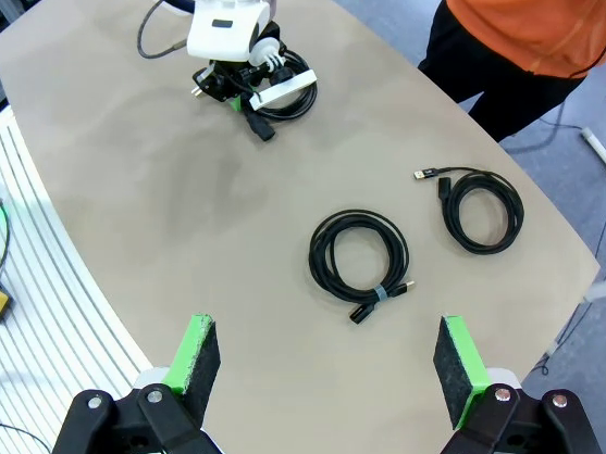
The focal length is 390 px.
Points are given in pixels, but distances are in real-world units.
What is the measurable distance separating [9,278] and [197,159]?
0.505 meters

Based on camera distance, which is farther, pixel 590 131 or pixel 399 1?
pixel 399 1

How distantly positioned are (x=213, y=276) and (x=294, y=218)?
0.435ft

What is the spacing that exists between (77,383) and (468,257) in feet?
2.270

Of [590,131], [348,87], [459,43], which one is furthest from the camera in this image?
[590,131]

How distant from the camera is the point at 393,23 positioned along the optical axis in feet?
5.815

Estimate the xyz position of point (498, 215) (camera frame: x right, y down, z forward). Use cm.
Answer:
(29.1, -1.7, 53.5)

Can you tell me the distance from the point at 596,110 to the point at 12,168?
2484mm

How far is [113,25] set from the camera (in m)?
0.633

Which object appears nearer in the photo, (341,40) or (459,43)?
(341,40)

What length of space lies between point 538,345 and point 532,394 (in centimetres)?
110.8

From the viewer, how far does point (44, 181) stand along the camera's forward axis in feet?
1.779

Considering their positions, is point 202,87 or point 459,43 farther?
point 459,43

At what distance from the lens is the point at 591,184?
1.523m

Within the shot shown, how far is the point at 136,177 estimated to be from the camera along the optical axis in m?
0.545

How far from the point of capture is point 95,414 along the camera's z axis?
3.25 inches

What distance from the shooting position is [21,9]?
66.65 inches

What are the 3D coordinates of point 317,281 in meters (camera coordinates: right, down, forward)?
(0.018, 0.069, 0.493)

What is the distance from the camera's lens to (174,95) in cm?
58.4

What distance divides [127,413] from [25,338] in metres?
0.741

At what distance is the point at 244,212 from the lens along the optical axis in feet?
1.745

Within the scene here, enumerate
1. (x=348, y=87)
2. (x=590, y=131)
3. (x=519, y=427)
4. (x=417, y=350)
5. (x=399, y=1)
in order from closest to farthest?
(x=519, y=427)
(x=417, y=350)
(x=348, y=87)
(x=590, y=131)
(x=399, y=1)

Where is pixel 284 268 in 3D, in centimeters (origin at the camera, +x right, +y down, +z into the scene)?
(-2.4, 5.5, 51.2)
